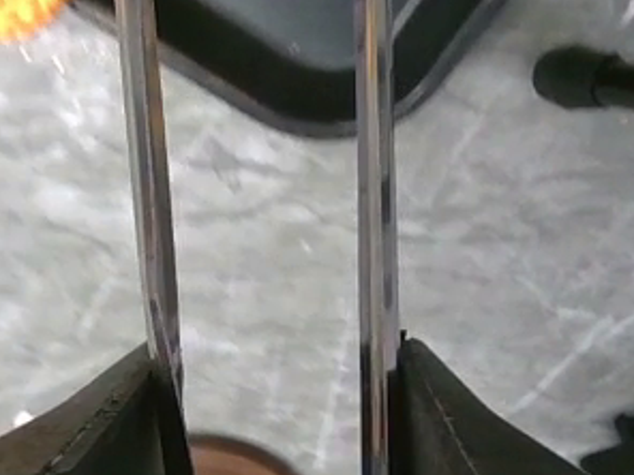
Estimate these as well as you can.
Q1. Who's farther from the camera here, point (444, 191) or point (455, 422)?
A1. point (444, 191)

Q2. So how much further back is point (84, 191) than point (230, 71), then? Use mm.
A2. 41 mm

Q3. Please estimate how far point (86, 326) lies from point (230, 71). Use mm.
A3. 120 mm

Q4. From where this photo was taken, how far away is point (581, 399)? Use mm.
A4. 317 mm

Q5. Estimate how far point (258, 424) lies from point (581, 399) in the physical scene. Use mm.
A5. 124 mm

